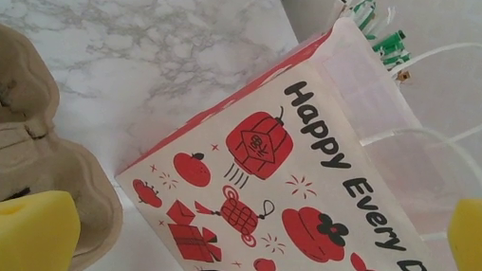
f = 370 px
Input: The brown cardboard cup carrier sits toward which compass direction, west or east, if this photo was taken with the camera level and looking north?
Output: West.
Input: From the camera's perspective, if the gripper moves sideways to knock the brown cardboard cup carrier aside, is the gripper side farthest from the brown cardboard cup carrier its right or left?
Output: Right.
